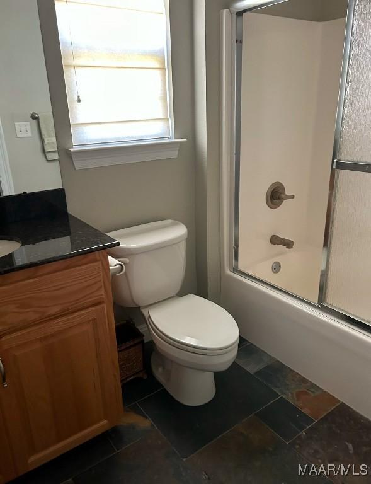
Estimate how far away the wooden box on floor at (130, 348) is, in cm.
191.2
